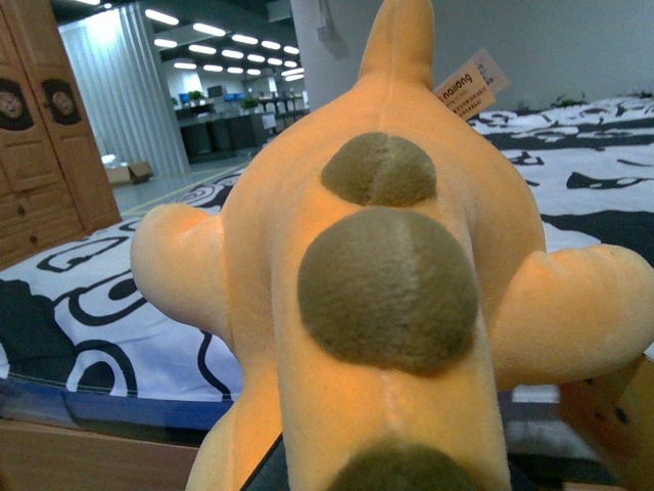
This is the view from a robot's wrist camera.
How far off is pixel (x=172, y=279) from whoever took this picture?

12.8 centimetres

Let me check the distance from pixel (x=228, y=396) to pixel (x=385, y=151).

26.2 centimetres

Figure out whether pixel (x=385, y=151) or pixel (x=15, y=286) is nearer the camera.

Pixel (x=385, y=151)

